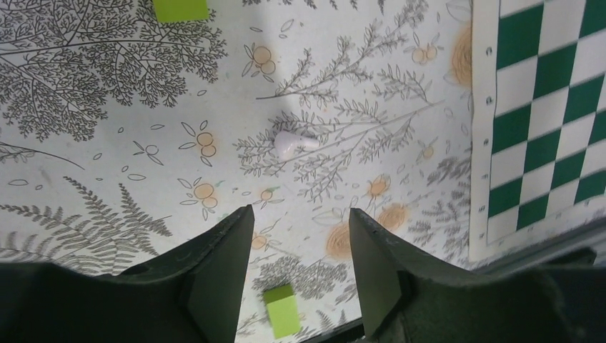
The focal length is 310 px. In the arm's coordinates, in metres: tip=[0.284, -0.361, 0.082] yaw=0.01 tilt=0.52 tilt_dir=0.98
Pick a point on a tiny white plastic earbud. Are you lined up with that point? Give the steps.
Tiny white plastic earbud: at (286, 142)
Going straight down, the gripper lands at: (269, 159)
Gap right in the image ≈ 0.011 m
Gap up in the image ≈ 0.012 m
Image right, in the arm's axes = (cos(yaw), sin(yaw)) = (cos(0.01), sin(0.01)) = (1.000, 0.010)
Image up, in the arm's axes = (-sin(yaw), cos(yaw)) = (-0.010, 1.000)
Move = gap right · image right + gap up · image up = 0.011 · (1.000, 0.010) + 0.012 · (-0.010, 1.000) = (0.011, 0.012) m
Goal = tip + move = (0.284, -0.361) + (0.011, 0.012) = (0.295, -0.349) m
Length of the move = √(0.011² + 0.012²) = 0.016 m
Lined up (within 0.02 m)? 0.016 < 0.02, so yes
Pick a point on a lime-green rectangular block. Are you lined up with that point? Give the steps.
Lime-green rectangular block: at (279, 296)
Going straight down, the gripper lands at: (269, 159)
Gap right in the image ≈ 0.000 m
Gap up in the image ≈ -0.122 m
Image right, in the arm's axes = (cos(yaw), sin(yaw)) = (cos(0.01), sin(0.01)) = (1.000, 0.010)
Image up, in the arm's axes = (-sin(yaw), cos(yaw)) = (-0.010, 1.000)
Move = gap right · image right + gap up · image up = 0.000 · (1.000, 0.010) + (-0.122) · (-0.010, 1.000) = (0.001, -0.122) m
Goal = tip + move = (0.284, -0.361) + (0.001, -0.122) = (0.285, -0.483) m
Length of the move = √(0.001² + (-0.122)²) = 0.122 m
Lined up (within 0.02 m)? 0.122 ≥ 0.02, so no
